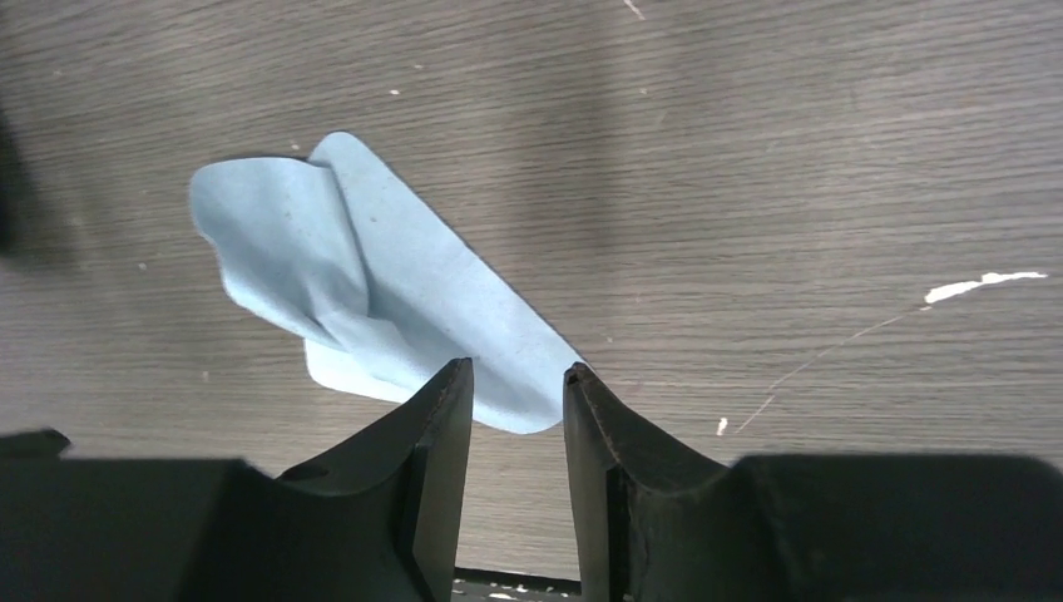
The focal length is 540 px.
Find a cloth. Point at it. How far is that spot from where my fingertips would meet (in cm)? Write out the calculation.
Where the fingertips would meet: pixel (513, 373), depth ≈ 14.9 cm
Cloth: pixel (362, 301), depth ≈ 20.5 cm
Forward = object depth − fingertip depth = 20.5 − 14.9 = 5.6 cm
Right of the fingertips ≈ -5.8 cm
Down from the fingertips ≈ -2.0 cm
Distance = √(forward² + right² + down²) = √(5.6² + (-5.8)² + (-2.0)²) = 8.3 cm
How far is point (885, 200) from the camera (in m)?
0.154
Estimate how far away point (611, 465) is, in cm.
7.7
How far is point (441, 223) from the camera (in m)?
0.191
